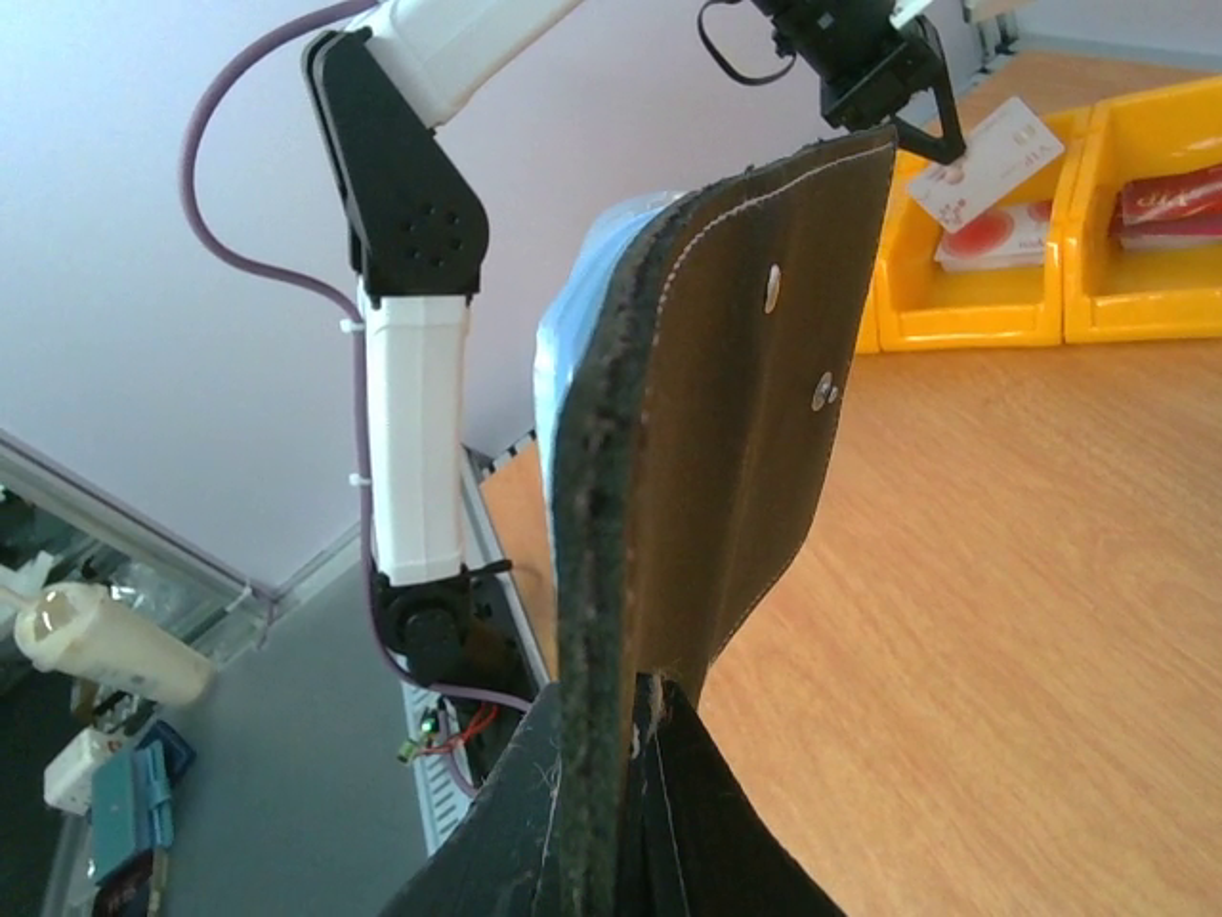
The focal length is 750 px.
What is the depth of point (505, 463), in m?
0.82
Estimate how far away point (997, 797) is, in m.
0.37
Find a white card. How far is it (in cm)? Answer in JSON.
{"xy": [1012, 144], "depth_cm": 48.9}
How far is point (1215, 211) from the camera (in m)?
0.48
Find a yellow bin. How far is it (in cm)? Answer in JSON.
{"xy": [1165, 132], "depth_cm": 50.9}
